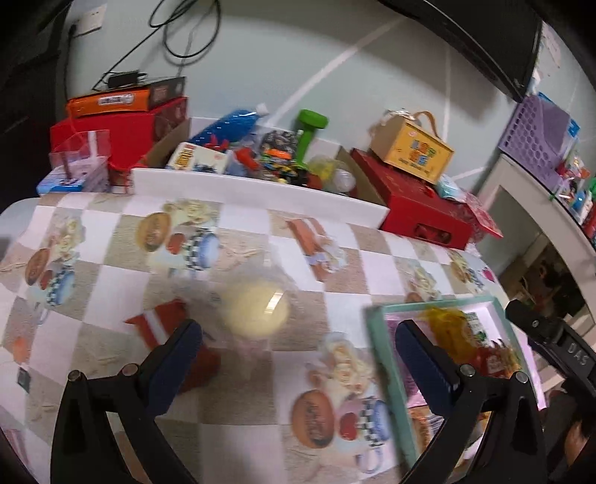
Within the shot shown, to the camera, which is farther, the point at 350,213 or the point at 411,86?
the point at 411,86

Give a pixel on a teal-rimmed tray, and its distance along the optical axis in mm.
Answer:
(376,335), 218 mm

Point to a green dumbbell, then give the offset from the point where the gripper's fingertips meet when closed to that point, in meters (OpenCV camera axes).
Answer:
[309,134], offset (0.031, -0.331, 0.372)

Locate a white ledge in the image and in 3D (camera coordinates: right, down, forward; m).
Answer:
(261, 194), at (-0.050, -0.086, 0.308)

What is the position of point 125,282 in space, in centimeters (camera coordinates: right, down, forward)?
(-16.8, 2.5, 17.8)

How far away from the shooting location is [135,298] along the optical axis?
0.173m

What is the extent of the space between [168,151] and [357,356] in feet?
1.555

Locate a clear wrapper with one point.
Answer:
[257,313]

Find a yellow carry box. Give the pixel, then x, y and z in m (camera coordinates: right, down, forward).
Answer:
(410, 149), at (0.290, -0.274, 0.490)

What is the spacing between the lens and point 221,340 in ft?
0.590

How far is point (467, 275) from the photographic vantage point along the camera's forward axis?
0.367 metres

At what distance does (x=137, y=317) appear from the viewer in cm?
14.3

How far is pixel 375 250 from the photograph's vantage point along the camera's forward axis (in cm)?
31.8

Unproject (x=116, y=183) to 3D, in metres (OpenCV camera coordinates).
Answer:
(-0.378, -0.153, 0.351)

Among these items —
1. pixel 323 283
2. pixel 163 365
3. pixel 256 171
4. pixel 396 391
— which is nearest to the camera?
pixel 163 365

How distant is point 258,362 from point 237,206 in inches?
7.60

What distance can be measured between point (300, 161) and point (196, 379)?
1.757 feet

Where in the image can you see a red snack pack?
(168, 328)

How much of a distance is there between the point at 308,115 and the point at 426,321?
47.9cm

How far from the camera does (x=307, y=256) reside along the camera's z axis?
268 mm

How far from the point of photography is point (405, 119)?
0.428 meters

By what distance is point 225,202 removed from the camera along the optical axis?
303 mm
